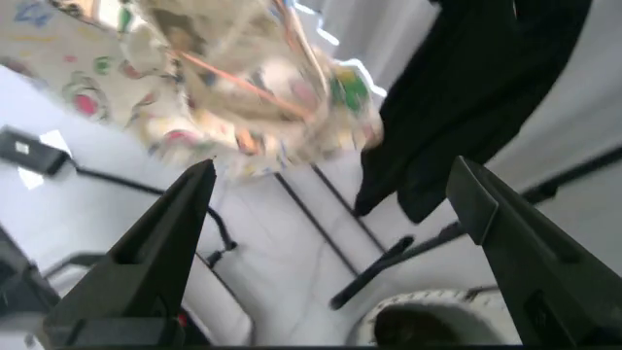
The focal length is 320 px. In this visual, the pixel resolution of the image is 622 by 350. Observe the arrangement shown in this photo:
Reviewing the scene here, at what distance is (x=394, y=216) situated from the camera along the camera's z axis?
1234 mm

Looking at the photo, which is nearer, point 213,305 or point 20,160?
point 213,305

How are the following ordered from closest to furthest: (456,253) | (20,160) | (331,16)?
(20,160) < (456,253) < (331,16)

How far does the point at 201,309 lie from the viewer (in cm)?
74.9

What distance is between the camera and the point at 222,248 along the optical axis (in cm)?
106.2

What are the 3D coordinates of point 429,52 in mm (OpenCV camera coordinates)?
(231, -231, 596)

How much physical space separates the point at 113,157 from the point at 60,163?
155 millimetres

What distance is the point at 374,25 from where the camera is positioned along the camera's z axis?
1383 millimetres

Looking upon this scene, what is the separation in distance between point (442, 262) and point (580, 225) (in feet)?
1.665

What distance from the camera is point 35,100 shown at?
111.6 centimetres

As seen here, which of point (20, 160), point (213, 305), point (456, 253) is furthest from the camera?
point (456, 253)

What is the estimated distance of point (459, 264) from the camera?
1207 mm

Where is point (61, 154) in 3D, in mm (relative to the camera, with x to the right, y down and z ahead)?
(-819, -65, 1029)

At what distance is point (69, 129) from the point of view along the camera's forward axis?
3.611 feet

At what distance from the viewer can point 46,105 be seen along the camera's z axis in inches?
44.17

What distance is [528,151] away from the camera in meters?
1.107

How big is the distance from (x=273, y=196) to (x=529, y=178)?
936mm

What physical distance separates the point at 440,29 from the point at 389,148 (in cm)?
23.9

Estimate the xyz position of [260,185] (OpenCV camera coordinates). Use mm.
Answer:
(-179, 42, 1186)

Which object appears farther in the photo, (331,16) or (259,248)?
(331,16)

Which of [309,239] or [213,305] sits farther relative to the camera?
[309,239]

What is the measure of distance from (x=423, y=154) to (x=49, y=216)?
1.124 m

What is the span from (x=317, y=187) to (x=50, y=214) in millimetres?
890
